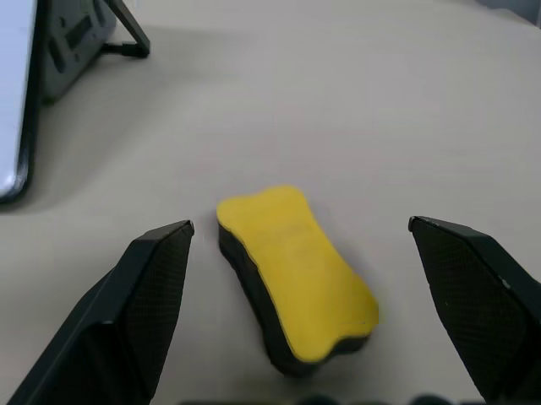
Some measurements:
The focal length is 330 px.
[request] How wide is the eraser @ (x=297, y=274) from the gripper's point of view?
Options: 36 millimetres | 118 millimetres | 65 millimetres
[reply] 36 millimetres
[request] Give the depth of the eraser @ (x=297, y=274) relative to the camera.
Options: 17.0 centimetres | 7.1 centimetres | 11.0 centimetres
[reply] 11.0 centimetres
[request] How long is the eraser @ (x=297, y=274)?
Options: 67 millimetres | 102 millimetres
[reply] 67 millimetres
